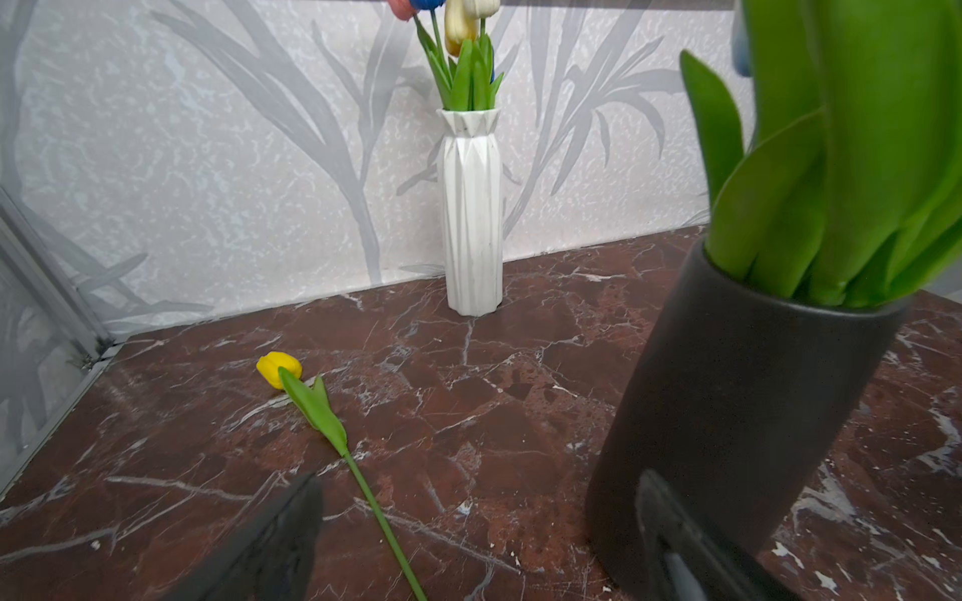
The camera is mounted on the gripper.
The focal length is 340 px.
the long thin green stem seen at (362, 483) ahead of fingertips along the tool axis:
13.1 cm.
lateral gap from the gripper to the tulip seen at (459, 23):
1.5 cm left.
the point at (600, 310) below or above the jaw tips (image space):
Above.
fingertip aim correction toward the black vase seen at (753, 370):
10.3 cm right and 0.9 cm up.
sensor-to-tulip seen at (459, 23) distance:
32.8 cm.
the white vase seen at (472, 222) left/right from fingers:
0.3 cm left.
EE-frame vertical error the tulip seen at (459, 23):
16.5 cm up.
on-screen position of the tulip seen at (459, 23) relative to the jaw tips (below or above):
Above.
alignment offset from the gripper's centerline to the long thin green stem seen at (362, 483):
9.7 cm left and 17.1 cm down.
